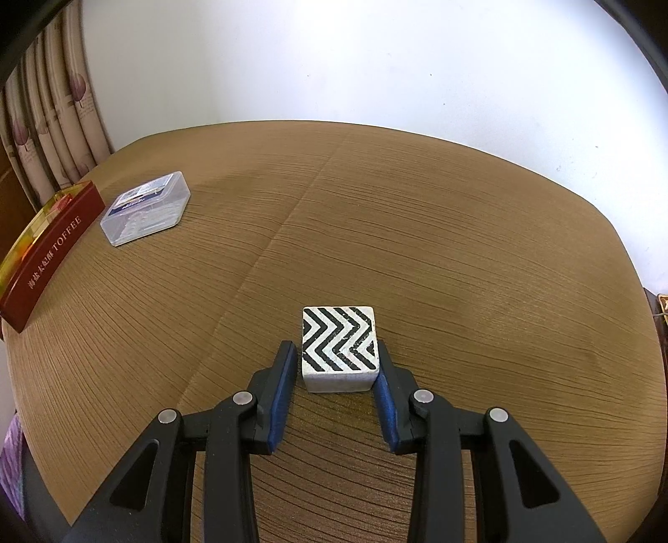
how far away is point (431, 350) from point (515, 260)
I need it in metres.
0.121
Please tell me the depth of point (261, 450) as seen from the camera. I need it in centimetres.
6.2
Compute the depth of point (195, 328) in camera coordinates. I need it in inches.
5.6
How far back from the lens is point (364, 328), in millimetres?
107
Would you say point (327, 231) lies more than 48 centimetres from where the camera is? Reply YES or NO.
NO
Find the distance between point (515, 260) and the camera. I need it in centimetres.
18.1
